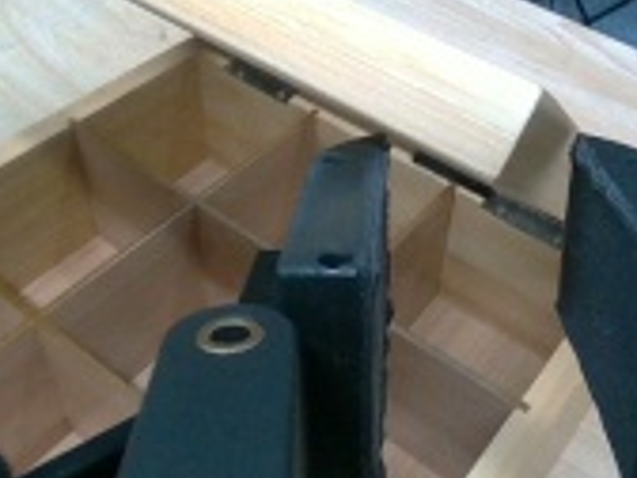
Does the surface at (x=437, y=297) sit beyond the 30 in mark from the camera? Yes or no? No.
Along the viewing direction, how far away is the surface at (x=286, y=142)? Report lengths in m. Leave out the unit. 0.335
